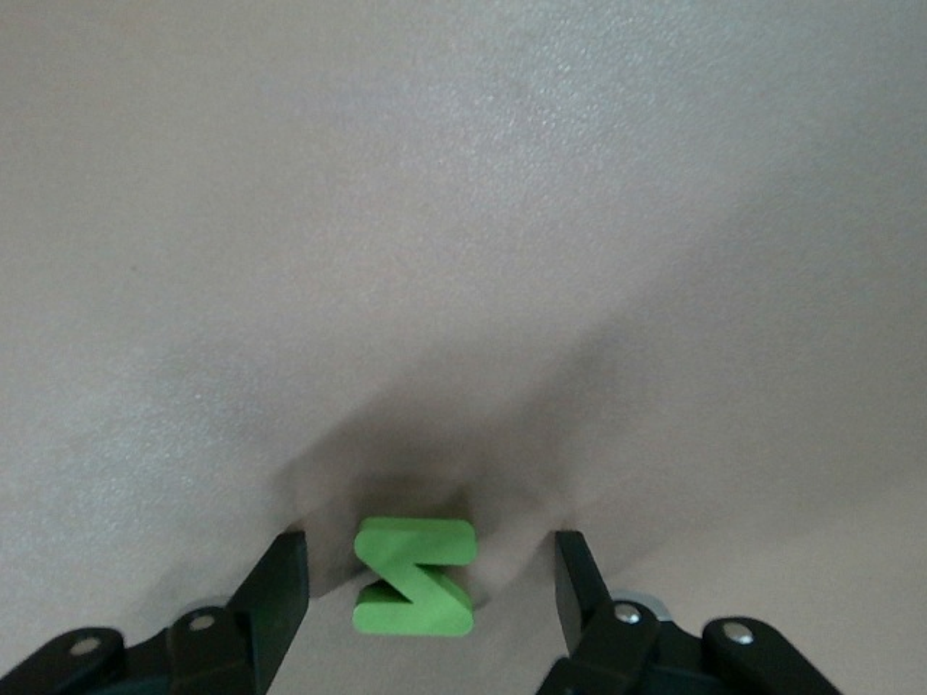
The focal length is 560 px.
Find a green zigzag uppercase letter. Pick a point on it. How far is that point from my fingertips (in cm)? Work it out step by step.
Where the fingertips would meet: at (429, 553), depth ≈ 16.4 cm
Green zigzag uppercase letter: at (416, 578), depth ≈ 14.5 cm
Forward = object depth - fingertip depth = 14.5 - 16.4 = -1.9 cm
Right of the fingertips ≈ -0.2 cm
Down from the fingertips ≈ -0.1 cm
Total distance = √(forward² + right² + down²) = √((-1.9)² + (-0.2)² + (-0.1)²) = 1.9 cm
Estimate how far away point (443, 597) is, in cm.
14.5
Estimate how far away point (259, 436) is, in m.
0.147
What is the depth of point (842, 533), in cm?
15.4
